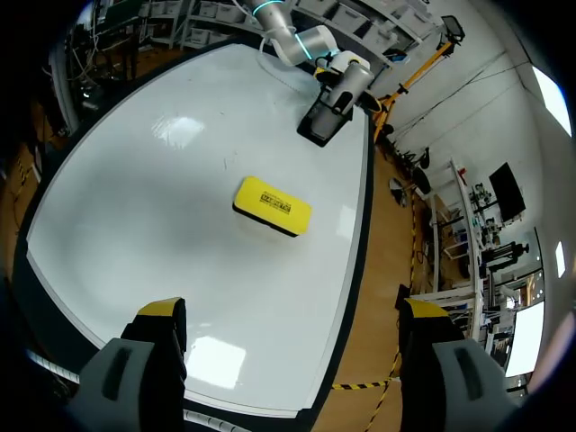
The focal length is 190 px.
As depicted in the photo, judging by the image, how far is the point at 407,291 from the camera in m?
1.503

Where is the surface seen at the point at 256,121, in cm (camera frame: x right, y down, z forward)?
(-7.2, -20.1, 34.3)

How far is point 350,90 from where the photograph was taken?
0.270 m

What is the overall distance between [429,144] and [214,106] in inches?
112.65

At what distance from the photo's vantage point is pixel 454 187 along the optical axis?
2.389 m

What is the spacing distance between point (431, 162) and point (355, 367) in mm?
2847

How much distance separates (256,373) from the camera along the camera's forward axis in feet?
0.625

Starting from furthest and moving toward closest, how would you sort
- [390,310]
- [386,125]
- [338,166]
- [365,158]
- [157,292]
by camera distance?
[386,125] > [390,310] > [365,158] > [338,166] > [157,292]

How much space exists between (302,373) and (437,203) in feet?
11.305

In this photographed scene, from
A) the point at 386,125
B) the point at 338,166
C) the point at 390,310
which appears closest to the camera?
the point at 338,166

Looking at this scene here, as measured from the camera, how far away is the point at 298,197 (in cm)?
31.8

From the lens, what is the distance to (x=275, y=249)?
0.270 metres

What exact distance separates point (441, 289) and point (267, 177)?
269.1 cm

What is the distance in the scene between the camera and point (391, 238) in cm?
163.1

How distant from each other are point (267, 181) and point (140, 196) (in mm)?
203

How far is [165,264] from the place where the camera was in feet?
0.644

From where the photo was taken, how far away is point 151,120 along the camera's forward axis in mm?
242

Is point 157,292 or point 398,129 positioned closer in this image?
point 157,292

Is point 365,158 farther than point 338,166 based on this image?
Yes

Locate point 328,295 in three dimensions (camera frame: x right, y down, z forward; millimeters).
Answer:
(57, 118, 279)

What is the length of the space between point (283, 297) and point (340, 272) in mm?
109

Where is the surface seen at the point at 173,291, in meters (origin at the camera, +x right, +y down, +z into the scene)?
(-0.148, 0.088, 0.190)
